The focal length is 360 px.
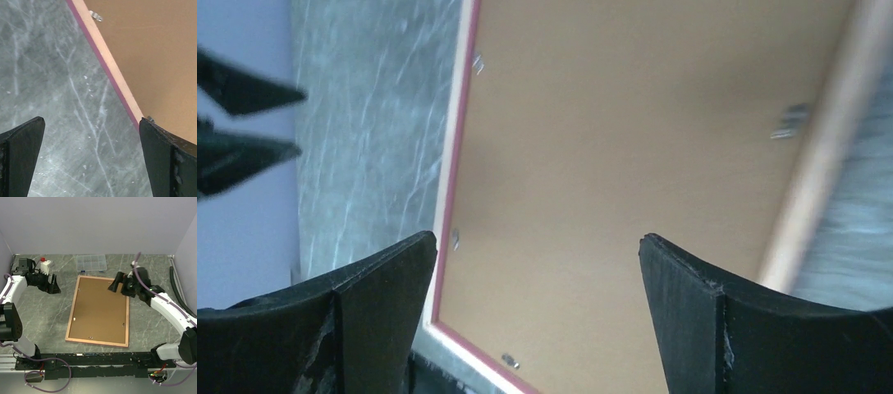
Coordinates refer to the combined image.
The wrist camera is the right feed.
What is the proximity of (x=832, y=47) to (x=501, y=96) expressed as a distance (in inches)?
10.44

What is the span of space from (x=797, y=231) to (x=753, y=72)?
11.0 cm

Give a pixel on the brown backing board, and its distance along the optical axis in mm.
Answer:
(624, 163), 297 mm

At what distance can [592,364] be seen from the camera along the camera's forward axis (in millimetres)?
332

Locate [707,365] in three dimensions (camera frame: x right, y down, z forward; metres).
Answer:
(0.037, 0.040, 0.084)

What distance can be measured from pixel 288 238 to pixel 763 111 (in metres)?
0.80

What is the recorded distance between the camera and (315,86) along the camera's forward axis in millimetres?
579

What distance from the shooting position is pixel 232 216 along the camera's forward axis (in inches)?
23.60

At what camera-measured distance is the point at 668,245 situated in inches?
4.78

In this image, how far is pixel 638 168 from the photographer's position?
0.950 ft

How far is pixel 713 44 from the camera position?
0.818 ft

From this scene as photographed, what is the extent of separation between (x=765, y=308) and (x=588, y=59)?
0.28 m

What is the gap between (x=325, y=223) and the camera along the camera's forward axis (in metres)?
0.61

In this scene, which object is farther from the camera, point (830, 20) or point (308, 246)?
point (308, 246)

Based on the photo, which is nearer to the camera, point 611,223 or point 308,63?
point 611,223

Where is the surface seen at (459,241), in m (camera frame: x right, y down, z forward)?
(-0.105, 0.053, 0.410)

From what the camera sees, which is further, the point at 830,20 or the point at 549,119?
the point at 549,119

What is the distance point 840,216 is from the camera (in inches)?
8.67
